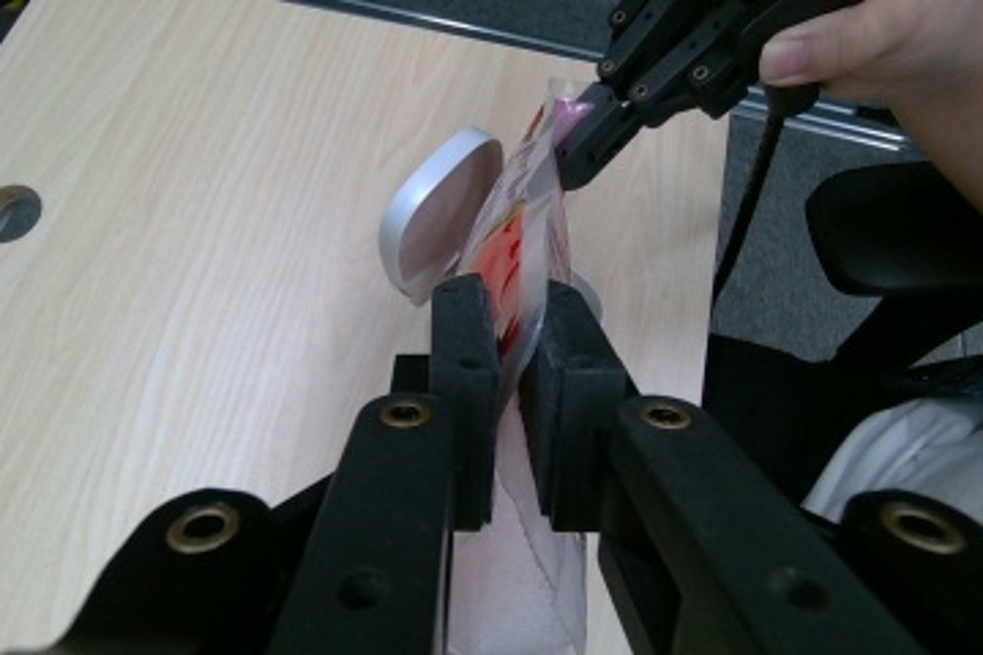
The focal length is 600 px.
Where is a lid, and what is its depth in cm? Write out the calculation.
Pixel: (430, 216)
Edges: (396, 286), (474, 130)
Span in the image = sqrt((474 - 396)^2 + (286 - 130)^2) = 174 px
Actual span ≈ 7.6 cm
Depth = focal length * actual span / span in the image = 600 * 7.6 / 174 = 26.2 cm
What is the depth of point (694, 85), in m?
0.237
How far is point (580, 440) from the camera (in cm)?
8.5
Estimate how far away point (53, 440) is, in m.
0.378
